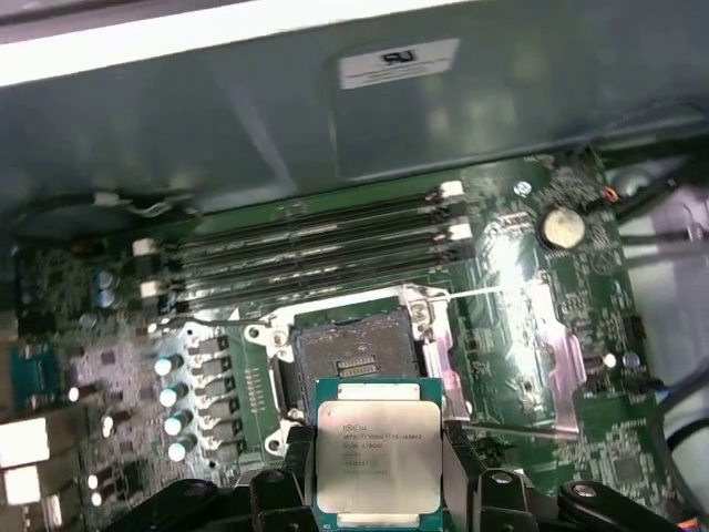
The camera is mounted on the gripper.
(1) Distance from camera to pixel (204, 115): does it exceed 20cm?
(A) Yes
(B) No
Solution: (B) No
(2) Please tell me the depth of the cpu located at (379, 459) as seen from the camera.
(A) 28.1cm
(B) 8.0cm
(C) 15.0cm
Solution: (C) 15.0cm
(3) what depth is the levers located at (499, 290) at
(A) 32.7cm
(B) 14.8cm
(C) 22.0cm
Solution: (C) 22.0cm
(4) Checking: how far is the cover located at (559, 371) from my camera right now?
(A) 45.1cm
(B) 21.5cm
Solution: (B) 21.5cm
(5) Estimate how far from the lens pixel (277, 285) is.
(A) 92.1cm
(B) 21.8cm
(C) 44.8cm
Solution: (B) 21.8cm
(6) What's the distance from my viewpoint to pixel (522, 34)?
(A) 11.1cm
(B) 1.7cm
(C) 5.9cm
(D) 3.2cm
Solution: (A) 11.1cm
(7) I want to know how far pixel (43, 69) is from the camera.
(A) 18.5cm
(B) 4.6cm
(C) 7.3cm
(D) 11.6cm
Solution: (C) 7.3cm
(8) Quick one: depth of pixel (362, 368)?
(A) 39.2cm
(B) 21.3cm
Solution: (B) 21.3cm
